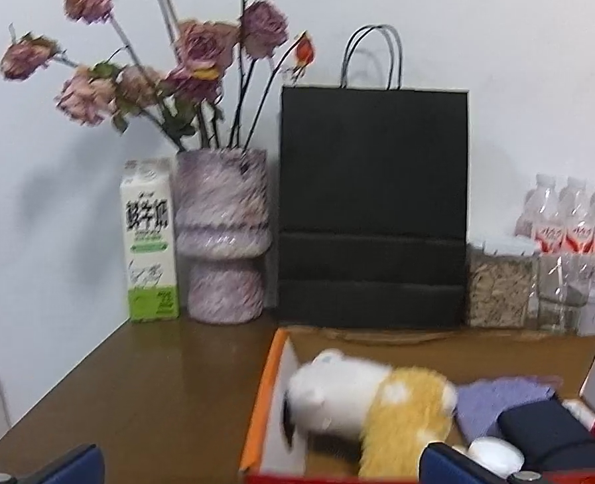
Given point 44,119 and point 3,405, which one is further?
point 3,405

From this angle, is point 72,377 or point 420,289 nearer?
point 72,377

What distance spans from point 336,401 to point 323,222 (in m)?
0.359

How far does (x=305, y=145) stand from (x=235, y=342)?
0.889 feet

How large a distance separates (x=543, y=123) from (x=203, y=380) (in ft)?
2.124

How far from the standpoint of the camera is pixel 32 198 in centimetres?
78.3

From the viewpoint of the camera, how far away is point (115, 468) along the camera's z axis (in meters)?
0.328

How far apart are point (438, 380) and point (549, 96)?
23.98 inches

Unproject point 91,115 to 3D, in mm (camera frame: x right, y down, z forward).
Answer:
(-237, -157, 537)

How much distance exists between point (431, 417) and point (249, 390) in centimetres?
22.6

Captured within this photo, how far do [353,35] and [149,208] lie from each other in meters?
0.395

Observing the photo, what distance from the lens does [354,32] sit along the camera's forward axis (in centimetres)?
71.9

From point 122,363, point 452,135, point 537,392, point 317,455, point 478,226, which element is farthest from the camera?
point 478,226

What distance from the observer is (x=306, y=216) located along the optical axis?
2.152ft

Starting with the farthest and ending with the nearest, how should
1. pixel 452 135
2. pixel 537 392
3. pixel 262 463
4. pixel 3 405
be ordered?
pixel 3 405, pixel 452 135, pixel 537 392, pixel 262 463

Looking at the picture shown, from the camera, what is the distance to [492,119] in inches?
28.66

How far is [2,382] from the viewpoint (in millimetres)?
837

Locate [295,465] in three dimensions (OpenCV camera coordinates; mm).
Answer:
(0, 148, 307)

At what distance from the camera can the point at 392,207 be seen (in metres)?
0.646

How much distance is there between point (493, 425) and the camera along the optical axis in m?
0.367

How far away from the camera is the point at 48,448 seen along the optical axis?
34.9 cm

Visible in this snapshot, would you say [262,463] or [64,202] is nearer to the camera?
[262,463]

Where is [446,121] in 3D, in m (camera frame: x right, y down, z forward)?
(0.196, -0.164, 0.623)
